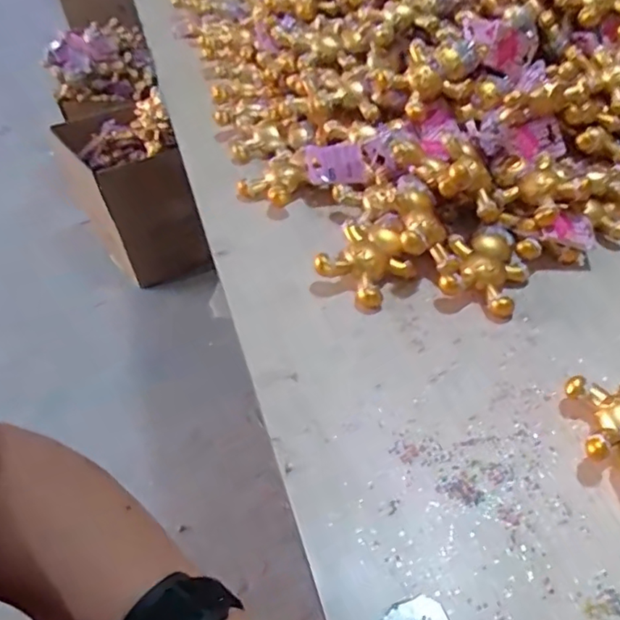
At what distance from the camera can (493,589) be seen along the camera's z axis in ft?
1.08

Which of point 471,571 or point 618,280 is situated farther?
point 618,280

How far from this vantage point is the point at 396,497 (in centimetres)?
38.4

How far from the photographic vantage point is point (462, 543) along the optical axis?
13.92 inches

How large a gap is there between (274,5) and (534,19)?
35.9 centimetres

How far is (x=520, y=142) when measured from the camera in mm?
633

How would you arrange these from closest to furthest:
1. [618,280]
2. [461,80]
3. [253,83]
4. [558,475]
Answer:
1. [558,475]
2. [618,280]
3. [461,80]
4. [253,83]

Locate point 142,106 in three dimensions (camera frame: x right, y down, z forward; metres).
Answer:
(-0.392, -0.489, 1.516)

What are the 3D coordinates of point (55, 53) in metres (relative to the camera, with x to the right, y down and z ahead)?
(-0.630, -0.646, 1.640)

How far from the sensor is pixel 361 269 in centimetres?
54.0

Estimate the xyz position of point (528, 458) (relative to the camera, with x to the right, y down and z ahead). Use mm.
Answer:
(167, 113, 396)

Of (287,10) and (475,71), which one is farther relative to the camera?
(287,10)

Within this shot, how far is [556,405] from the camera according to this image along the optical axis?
42.9 centimetres

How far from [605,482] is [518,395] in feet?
0.32

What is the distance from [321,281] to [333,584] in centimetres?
30.0

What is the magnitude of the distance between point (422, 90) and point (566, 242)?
0.25 m

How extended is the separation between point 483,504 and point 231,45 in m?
0.77

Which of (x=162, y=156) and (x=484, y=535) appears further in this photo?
(x=162, y=156)

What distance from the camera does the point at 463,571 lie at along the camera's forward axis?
33.9 centimetres

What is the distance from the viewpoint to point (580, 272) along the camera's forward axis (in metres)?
0.55

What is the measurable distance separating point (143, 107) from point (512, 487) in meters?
1.39

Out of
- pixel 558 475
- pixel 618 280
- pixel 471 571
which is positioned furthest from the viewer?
pixel 618 280

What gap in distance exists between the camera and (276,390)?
46.5 cm
